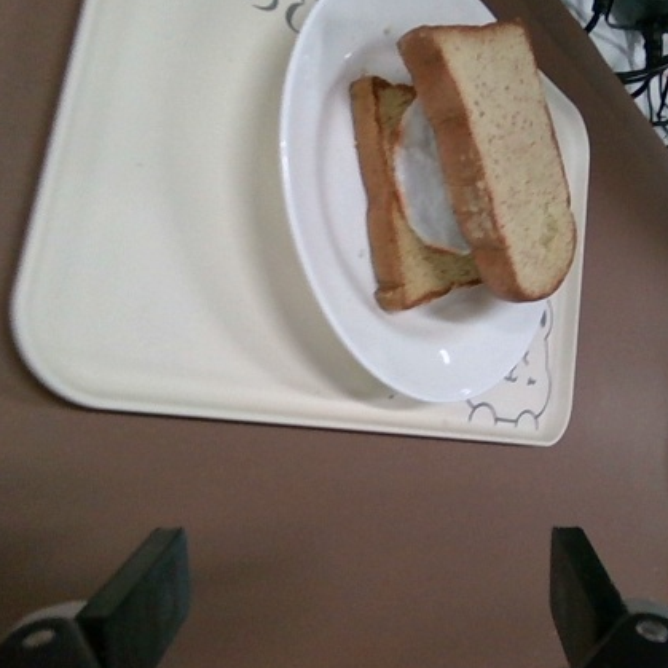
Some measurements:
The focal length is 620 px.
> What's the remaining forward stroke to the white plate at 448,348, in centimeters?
19.2
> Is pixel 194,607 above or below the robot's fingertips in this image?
below
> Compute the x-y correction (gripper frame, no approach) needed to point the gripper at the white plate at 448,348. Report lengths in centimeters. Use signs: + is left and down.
-3.2, -2.2
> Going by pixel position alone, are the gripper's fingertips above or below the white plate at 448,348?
below
